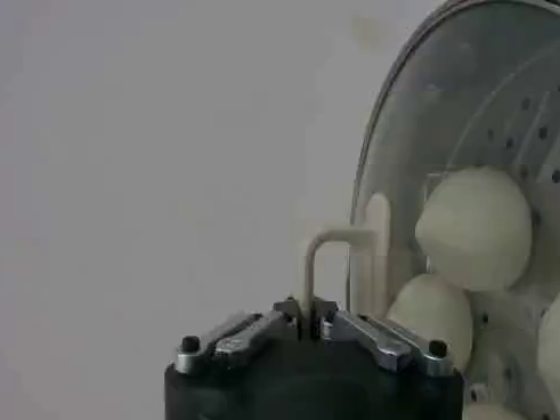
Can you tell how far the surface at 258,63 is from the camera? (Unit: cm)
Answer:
55.2 cm
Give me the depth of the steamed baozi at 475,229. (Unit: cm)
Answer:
20.8 cm
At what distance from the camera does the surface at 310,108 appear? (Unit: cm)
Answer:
54.9 cm
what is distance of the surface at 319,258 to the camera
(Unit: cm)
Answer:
52.4 cm
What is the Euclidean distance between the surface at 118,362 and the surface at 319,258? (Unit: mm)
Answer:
297 mm
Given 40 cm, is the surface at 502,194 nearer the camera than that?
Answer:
yes
